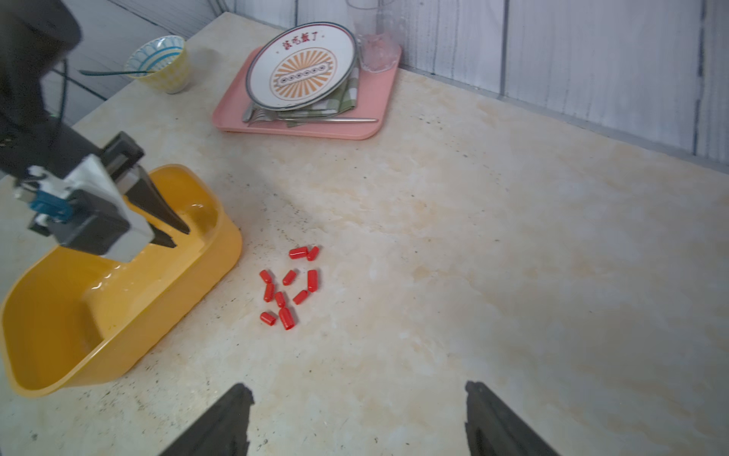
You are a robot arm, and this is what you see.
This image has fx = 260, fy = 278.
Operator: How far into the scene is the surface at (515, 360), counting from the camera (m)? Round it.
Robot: 0.24
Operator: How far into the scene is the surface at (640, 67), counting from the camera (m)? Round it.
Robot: 0.29
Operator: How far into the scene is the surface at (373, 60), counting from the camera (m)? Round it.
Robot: 0.43
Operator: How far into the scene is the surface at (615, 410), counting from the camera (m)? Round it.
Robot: 0.22
